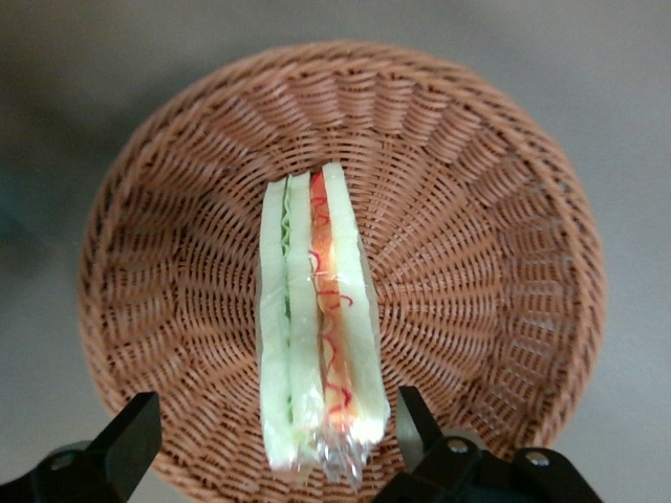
How long would a straight line from the woven basket @ (472, 262) to the sandwich @ (315, 314) be? Roughly is fine.
about 0.13 metres
Determine whether the point at (258, 439) or the point at (455, 138) is closer to the camera.
the point at (455, 138)
The point at (455, 138) and the point at (94, 312): distance? Roughly is fine.
about 0.22 metres
Quick one: depth of the sandwich @ (315, 314)? Roughly is fine.
about 0.18 metres
Quick one: depth of the woven basket @ (472, 262)? Roughly is fine.
about 0.26 metres
